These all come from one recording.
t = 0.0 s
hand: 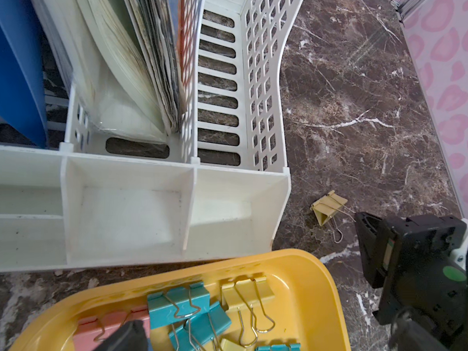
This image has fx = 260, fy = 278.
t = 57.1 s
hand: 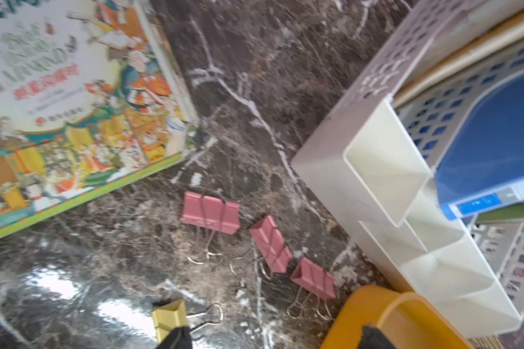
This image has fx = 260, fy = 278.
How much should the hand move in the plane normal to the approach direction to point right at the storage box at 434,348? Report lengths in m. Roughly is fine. The move is 0.23 metres to the right and 0.27 metres down.
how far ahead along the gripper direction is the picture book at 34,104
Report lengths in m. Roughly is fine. Close to 0.13 metres.
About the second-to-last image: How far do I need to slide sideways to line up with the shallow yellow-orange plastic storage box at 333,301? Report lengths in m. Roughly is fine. About 0.06 metres to the right.
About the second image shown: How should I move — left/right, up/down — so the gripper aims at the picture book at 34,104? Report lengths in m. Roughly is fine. 0.17 metres to the left and 0.06 metres up, roughly.
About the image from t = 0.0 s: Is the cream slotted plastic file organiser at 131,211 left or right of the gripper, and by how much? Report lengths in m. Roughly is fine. 0.12 metres to the left, roughly.
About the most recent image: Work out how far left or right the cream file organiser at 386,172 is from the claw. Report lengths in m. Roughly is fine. I'd say 0.12 metres to the right.
